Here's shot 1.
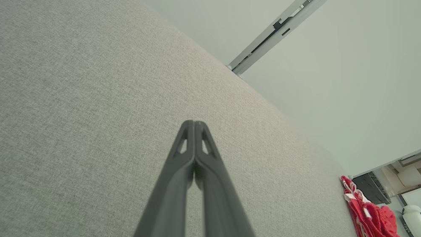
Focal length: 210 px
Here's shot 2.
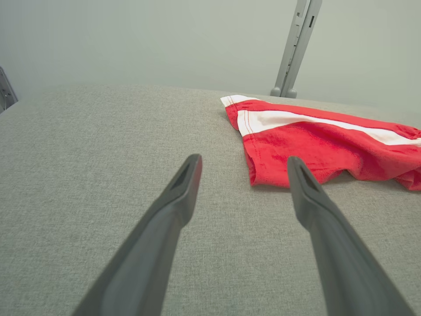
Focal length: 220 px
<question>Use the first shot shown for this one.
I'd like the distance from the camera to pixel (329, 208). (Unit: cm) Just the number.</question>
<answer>44.8</answer>
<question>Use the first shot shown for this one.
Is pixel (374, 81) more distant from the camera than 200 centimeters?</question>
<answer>nope</answer>
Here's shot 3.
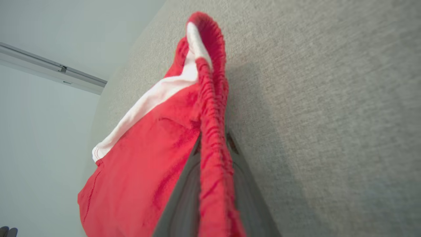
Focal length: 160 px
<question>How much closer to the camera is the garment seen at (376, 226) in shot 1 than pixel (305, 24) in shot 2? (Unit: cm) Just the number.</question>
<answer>17.8</answer>
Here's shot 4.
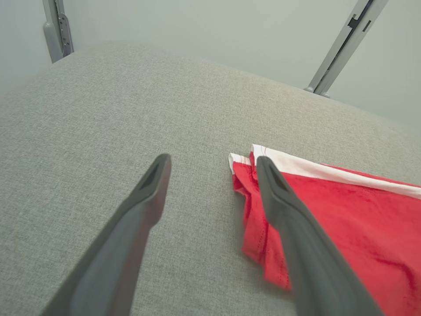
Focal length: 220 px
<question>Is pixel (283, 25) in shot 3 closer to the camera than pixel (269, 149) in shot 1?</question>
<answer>yep</answer>
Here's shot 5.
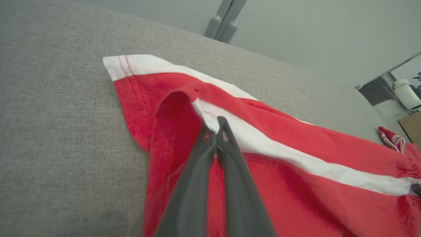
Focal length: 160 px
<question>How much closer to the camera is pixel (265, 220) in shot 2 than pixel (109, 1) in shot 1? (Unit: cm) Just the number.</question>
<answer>9.6</answer>
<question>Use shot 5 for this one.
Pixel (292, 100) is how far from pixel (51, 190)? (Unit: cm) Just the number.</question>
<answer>28.7</answer>
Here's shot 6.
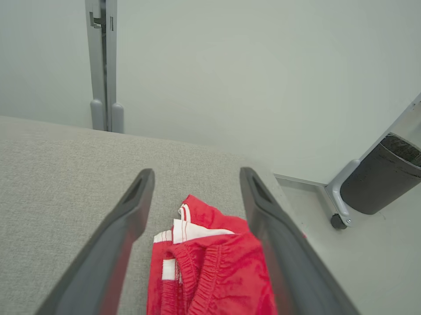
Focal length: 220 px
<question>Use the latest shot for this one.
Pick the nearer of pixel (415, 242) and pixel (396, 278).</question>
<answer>pixel (396, 278)</answer>
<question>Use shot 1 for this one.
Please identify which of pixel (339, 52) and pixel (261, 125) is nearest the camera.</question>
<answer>pixel (261, 125)</answer>
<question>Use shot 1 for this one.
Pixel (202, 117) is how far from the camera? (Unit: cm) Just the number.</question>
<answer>31.1</answer>
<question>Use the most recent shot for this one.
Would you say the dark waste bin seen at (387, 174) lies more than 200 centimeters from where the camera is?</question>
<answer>nope</answer>
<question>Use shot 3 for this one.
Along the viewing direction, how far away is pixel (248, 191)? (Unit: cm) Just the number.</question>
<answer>6.2</answer>
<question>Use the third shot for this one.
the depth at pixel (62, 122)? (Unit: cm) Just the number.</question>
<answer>72.4</answer>
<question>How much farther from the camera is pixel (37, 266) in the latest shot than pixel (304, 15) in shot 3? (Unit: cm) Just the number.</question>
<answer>11.1</answer>
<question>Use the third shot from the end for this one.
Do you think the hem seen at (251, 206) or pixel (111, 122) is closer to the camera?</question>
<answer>hem seen at (251, 206)</answer>
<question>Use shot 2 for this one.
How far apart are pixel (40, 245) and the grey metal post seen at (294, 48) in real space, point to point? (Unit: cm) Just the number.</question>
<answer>83.0</answer>
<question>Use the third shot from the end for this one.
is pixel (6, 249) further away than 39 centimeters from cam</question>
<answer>nope</answer>
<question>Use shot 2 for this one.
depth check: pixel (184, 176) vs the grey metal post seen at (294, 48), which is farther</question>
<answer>grey metal post seen at (294, 48)</answer>
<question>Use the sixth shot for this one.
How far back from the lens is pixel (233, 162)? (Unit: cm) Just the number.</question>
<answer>47.2</answer>
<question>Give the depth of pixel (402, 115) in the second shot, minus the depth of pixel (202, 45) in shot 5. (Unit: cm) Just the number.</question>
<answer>22.5</answer>
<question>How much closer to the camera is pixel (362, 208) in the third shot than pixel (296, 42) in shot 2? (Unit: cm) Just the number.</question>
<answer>63.0</answer>
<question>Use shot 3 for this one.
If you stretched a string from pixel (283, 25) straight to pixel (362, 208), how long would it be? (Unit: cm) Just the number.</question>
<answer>11.5</answer>
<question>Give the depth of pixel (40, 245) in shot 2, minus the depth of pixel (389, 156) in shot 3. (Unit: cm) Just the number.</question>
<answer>13.7</answer>
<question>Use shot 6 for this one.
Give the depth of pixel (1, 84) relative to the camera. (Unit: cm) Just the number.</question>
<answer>62.4</answer>
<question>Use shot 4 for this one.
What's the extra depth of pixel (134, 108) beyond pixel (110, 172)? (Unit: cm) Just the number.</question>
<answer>6.5</answer>
